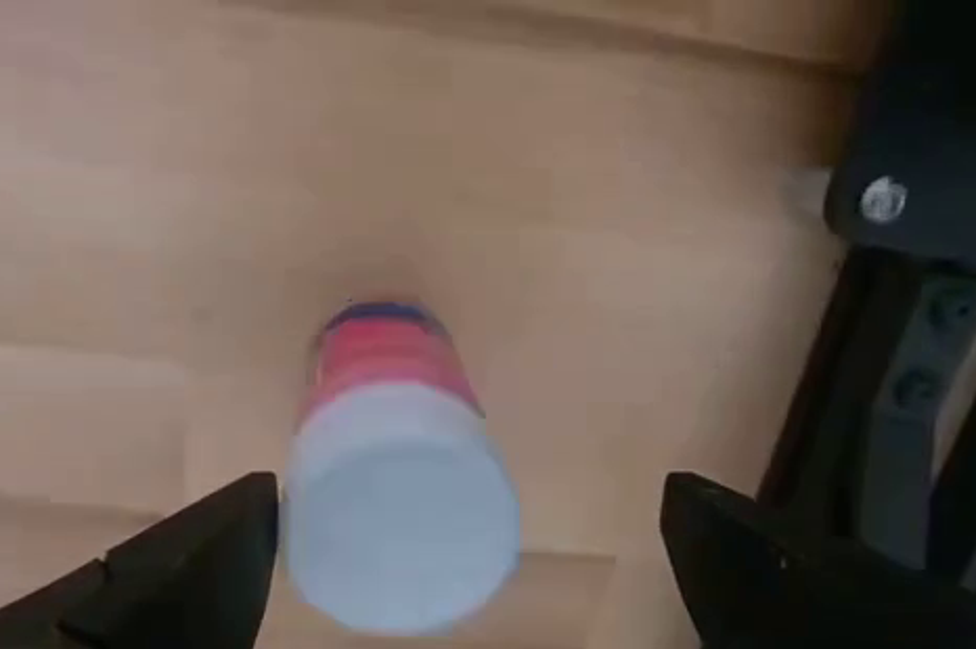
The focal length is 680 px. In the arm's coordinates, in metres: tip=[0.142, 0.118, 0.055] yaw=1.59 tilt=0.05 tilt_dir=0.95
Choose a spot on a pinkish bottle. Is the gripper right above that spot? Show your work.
Pinkish bottle: at (394, 493)
Spot straight below the gripper: (481, 497)
Error right in the picture: about -0.014 m
Error up in the picture: about 0.003 m
Picture right, in the arm's axes = (cos(yaw), sin(yaw)) = (cos(1.59), sin(1.59)) = (-0.019, 1.000)
Picture up, in the arm's axes = (-sin(yaw), cos(yaw)) = (-1.000, -0.019)
Move = error right * picture right + error up * picture up = -0.014 * (-0.019, 1.000) + 0.003 * (-1.000, -0.019) = (-0.003, -0.014) m
New position = tip + move = (0.142, 0.118) + (-0.003, -0.014) = (0.139, 0.104) m
Length of the move = sqrt((-0.003)^2 + (-0.014)^2) = 0.014 m
Lined up (within 0.02 m)? 0.014 < 0.02, so yes
